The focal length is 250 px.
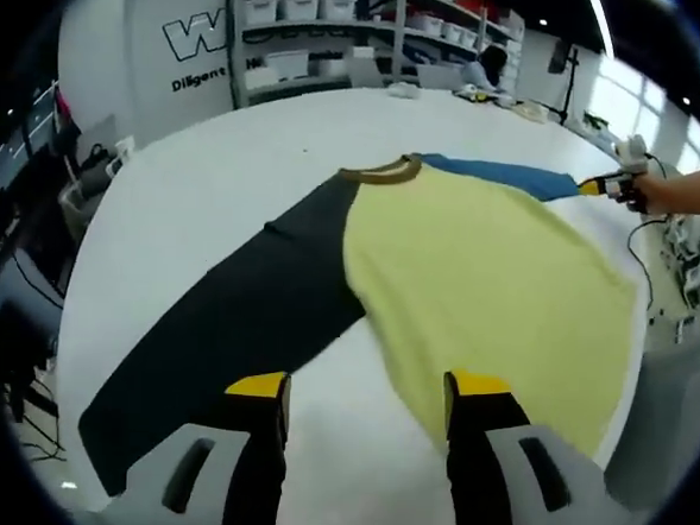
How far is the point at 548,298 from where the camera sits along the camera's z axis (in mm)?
196

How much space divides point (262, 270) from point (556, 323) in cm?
28.8

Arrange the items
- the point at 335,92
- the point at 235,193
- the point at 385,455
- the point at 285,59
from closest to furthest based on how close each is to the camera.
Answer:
the point at 385,455 → the point at 235,193 → the point at 335,92 → the point at 285,59

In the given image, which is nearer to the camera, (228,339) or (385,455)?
(385,455)

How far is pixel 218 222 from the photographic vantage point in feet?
0.91

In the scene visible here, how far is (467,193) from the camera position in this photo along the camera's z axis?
0.31 metres

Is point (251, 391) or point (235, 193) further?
point (235, 193)

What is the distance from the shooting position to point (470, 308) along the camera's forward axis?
0.19 metres

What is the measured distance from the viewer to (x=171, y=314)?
7.44 inches

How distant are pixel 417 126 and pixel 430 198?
13.91 inches

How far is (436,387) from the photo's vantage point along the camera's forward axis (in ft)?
0.50

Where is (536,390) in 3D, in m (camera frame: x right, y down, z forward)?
(0.146, 0.103, 0.139)

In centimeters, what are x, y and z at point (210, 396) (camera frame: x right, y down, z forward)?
(-10.2, 9.6, 14.3)

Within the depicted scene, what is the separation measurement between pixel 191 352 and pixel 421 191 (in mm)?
310

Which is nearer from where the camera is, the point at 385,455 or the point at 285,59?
the point at 385,455

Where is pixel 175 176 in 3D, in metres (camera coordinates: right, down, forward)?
(-0.346, -0.166, 0.387)

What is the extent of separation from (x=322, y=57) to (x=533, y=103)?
6.949ft

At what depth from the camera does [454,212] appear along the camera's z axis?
0.923ft

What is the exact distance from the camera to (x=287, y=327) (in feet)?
0.61

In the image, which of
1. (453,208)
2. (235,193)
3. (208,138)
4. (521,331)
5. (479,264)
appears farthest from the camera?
(208,138)

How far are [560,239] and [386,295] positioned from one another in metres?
0.27

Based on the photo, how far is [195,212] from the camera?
296 mm

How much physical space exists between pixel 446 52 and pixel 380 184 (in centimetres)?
397.1
